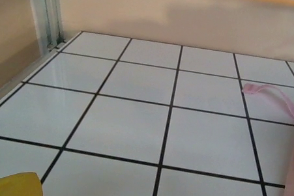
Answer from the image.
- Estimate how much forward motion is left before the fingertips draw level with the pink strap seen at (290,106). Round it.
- 25 centimetres
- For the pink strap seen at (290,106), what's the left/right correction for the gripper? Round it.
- Right by 17 centimetres
